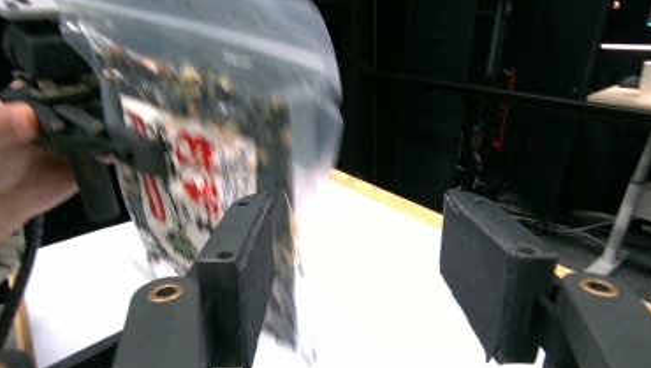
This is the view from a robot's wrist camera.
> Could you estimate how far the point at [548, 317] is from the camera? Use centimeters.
6.7 cm
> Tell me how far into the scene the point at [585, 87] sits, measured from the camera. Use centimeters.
140.0 cm
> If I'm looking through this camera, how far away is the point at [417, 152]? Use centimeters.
181.0 cm
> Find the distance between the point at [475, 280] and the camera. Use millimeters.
83 mm
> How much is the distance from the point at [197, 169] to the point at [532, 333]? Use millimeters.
177 mm
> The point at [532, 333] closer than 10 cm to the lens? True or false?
true
